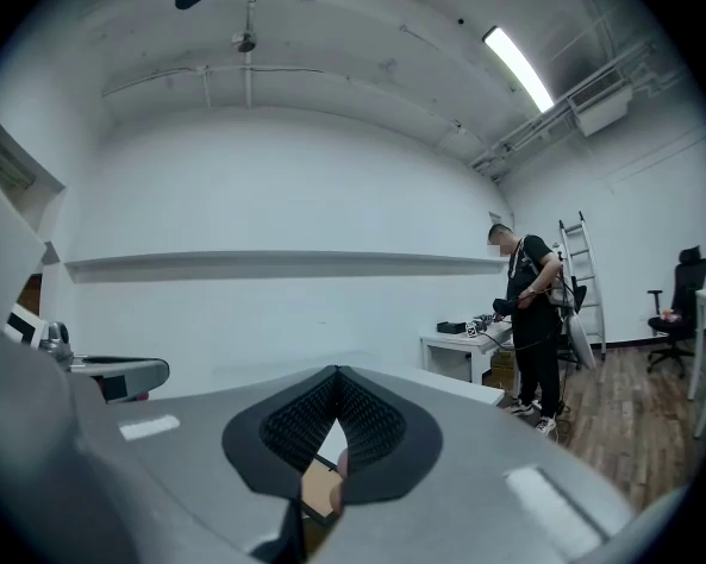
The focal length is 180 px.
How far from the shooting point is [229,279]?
1040mm

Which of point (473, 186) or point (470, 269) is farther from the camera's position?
point (473, 186)

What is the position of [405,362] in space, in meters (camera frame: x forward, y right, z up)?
(1.354, 0.427, -0.646)

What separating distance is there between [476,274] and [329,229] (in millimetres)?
1771

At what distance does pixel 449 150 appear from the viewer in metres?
1.977

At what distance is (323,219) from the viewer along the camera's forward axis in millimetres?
1215

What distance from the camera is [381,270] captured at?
1.440 m

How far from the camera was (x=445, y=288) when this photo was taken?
165.5 cm

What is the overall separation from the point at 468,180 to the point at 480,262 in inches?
46.63

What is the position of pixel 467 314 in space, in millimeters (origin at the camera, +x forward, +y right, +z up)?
(1705, 1200, -339)

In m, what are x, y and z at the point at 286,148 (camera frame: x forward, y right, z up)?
(1.226, -0.537, 1.110)

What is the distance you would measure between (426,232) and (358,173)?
31.29 inches

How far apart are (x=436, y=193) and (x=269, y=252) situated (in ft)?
5.707

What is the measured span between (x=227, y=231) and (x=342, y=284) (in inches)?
33.84

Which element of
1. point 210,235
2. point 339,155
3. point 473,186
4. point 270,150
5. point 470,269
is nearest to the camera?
point 210,235

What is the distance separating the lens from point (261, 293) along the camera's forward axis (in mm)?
1099

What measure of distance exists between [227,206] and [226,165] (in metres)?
0.385

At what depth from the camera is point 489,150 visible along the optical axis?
1797 millimetres

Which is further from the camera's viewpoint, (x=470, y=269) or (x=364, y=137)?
(x=470, y=269)

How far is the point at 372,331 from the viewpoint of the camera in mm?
1308

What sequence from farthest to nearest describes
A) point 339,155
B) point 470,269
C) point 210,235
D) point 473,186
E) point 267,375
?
point 473,186
point 470,269
point 339,155
point 210,235
point 267,375

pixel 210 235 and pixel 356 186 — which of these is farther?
pixel 356 186

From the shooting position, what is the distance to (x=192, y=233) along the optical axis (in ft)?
2.928
